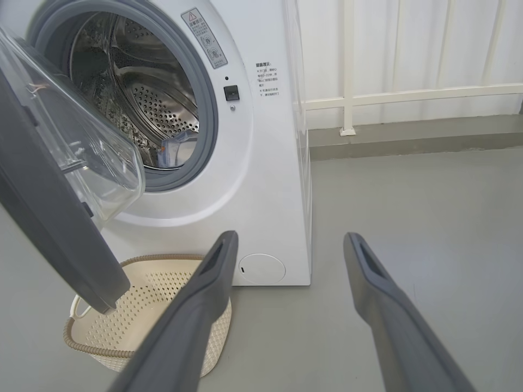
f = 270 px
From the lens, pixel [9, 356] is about 0.602 m away.
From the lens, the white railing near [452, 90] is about 0.969 m away.
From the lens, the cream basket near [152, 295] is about 0.640 m away.
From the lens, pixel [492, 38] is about 0.895 m away.
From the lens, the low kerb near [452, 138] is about 0.997 m away.
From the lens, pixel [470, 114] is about 1.080 m away.
